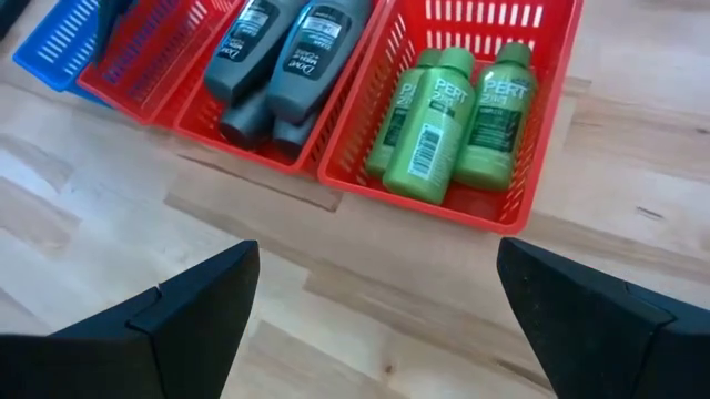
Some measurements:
**From the middle of the image, which direction, left or right, should a sideways sweep go so that it reaches the border having never met the blue basket at <56, 53>?**
right

**Would a gripper entering from the right border of the photo reach the bright green little bottle at <506, 88> sooner than one entering from the left border?**
yes

**When adding a border on one side to centre the blue basket at <56, 53>, which side is left without a border, right or left?**
right

